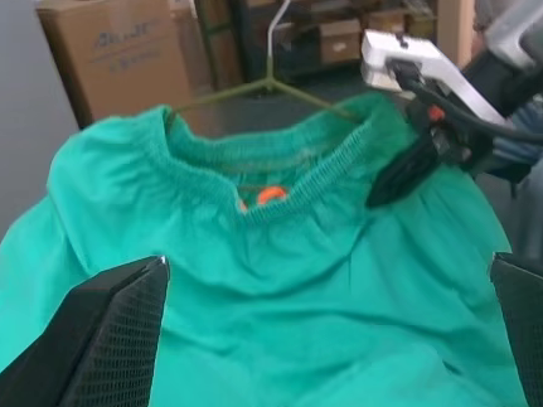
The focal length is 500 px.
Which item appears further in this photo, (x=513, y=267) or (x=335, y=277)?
(x=335, y=277)

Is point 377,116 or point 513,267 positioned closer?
point 513,267

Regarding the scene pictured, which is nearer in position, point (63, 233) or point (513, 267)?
point (513, 267)

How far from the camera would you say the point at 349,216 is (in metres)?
0.37

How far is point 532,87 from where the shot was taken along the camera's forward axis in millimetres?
310

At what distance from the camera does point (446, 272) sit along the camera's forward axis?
0.34m

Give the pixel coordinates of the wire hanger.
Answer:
[270, 78]

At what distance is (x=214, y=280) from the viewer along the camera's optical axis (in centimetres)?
35.4

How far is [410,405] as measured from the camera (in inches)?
11.42

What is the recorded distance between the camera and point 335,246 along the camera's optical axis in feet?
1.19

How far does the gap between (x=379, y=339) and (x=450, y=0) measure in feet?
1.66

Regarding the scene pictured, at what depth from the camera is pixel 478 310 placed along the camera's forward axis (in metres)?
0.33

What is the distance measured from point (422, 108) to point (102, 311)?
289 mm

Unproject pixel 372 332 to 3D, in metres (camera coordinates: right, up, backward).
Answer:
(0.069, -0.088, -0.334)

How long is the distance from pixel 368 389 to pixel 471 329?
86mm

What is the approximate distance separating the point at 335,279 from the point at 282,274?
39mm

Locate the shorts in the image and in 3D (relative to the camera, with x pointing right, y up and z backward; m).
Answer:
[267, 289], at (-0.002, -0.061, -0.352)

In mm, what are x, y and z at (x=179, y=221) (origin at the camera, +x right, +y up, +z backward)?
(-68, -14, -371)

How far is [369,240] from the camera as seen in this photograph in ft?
1.19
